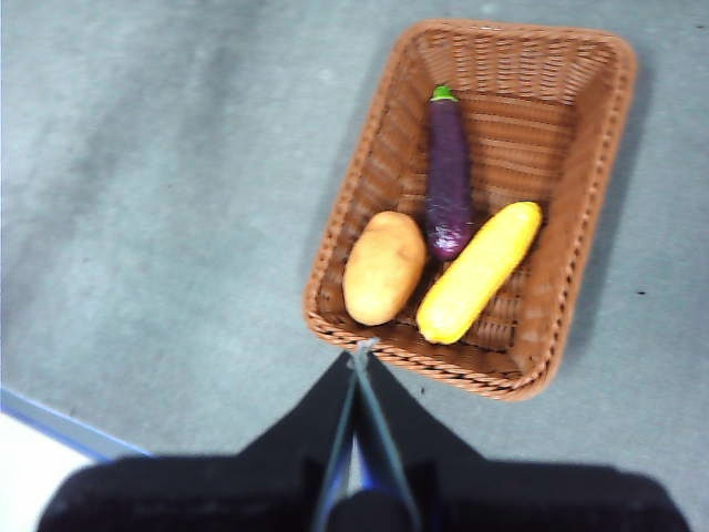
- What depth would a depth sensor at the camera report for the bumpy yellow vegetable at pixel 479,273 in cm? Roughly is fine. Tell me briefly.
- Around 37 cm.
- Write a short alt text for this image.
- Three vegetables lie in a brown wicker basket on a gray surface, with a dark gripper in the foreground.
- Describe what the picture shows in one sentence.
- A robot gripper is positioned near a brown woven basket on a gray surface, with a purple eggplant, a potato and a long yellow vegetable inside the basket.
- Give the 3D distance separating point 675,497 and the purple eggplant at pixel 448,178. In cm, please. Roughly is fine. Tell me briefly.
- Close to 28 cm.
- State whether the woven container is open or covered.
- Open, with no cover
